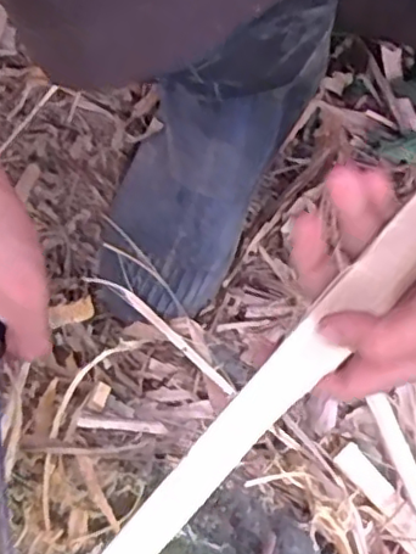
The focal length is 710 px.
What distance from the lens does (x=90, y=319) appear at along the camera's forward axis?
51.9 cm

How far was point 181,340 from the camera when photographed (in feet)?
1.612

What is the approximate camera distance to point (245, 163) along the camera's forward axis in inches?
20.03

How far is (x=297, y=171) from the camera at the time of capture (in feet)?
1.921

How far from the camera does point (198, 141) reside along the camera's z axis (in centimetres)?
50.6

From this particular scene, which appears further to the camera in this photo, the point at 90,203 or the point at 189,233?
the point at 90,203

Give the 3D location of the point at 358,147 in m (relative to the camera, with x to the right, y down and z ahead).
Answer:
(0.127, -0.108, 0.606)

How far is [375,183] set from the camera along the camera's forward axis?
31.0cm

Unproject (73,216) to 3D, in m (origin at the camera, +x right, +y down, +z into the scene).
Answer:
(-0.106, -0.048, 0.564)

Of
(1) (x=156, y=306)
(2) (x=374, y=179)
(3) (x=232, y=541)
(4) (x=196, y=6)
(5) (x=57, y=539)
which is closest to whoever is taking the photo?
(4) (x=196, y=6)

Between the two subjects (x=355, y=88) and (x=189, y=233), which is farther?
(x=355, y=88)

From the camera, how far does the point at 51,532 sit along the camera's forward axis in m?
0.389

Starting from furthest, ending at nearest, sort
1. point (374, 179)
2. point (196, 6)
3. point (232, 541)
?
point (232, 541)
point (374, 179)
point (196, 6)

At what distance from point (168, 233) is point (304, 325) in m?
0.208

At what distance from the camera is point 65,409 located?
0.463m

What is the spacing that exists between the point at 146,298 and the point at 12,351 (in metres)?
0.140

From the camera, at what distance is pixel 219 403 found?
500 mm

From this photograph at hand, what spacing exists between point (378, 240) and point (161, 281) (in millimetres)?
206

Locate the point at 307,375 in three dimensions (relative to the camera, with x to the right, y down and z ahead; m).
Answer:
(0.045, 0.045, 0.322)

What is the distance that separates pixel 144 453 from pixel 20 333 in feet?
0.450

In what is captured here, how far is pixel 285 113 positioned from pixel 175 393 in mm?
209

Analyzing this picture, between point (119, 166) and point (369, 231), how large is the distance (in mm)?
308

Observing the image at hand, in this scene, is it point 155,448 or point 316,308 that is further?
point 155,448
